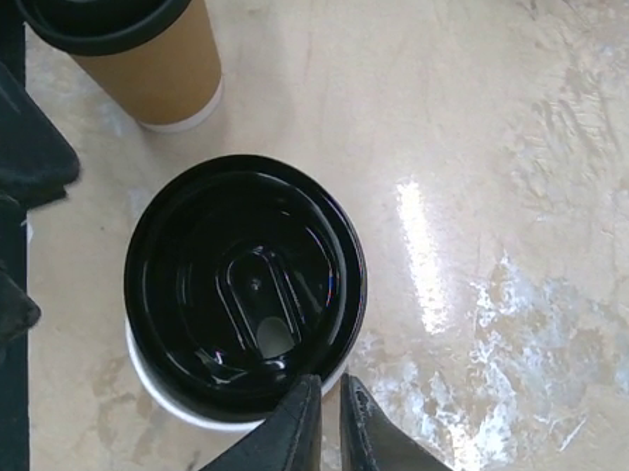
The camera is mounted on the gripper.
Q: Is the lateral offset of the black lid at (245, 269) from the gripper's approach axis more than 2 centimetres?
A: Yes.
Q: Horizontally, is the cup on the left of the gripper?
A: Yes.
Q: With respect to the black lid, does the cup appear down or up in the frame?
A: Up.
